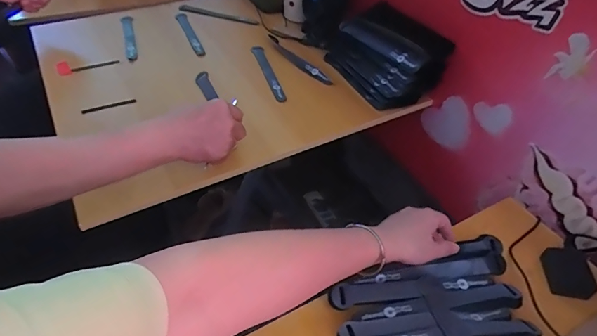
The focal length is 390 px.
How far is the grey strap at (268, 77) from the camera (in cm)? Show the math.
Endpoints: (255, 46), (283, 102)
True span ≈ 11.7 cm
Span in the image = √((283 - 255)² + (102 - 46)²) = 63 px
Depth = focal length × true span / span in the image = 390 × 11.7 / 63 = 72.4 cm
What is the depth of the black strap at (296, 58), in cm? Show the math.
Endpoints: (268, 37), (332, 83)
True span ≈ 15.6 cm
Span in the image = √((332 - 268)² + (83 - 37)²) = 79 px
Depth = focal length × true span / span in the image = 390 × 15.6 / 79 = 77.0 cm
